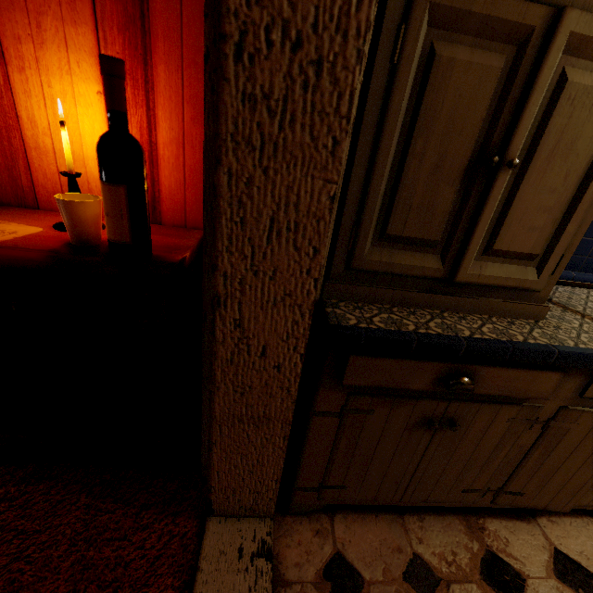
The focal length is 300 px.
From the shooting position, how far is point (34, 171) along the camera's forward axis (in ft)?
3.64

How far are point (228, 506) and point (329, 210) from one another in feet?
3.26

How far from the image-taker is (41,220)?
1.05 m

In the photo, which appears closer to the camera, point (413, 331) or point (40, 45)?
point (413, 331)

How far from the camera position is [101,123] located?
105cm

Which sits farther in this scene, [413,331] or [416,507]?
[416,507]

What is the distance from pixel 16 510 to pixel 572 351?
1731 millimetres

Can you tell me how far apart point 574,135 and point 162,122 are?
1213mm

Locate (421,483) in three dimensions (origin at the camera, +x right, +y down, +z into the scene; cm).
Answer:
(43, 64, 102)

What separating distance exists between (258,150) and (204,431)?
920 mm

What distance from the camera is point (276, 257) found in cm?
61

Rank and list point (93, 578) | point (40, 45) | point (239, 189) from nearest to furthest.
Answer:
point (239, 189) → point (93, 578) → point (40, 45)

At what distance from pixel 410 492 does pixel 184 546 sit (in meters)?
0.77

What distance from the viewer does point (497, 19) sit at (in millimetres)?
591

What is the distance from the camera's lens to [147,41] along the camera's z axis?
37.9 inches

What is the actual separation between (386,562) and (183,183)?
1.53 metres

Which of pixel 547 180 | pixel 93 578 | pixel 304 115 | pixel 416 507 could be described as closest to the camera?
pixel 304 115

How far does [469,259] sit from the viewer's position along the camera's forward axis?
31.7 inches

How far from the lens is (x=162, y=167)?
1.13 metres

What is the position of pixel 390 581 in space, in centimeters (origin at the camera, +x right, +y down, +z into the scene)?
(30, 90, 94)

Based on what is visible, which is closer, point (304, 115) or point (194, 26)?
point (304, 115)

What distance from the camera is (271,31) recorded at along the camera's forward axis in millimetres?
447

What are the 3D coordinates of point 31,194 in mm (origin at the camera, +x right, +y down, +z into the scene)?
(-1023, -395, 1143)
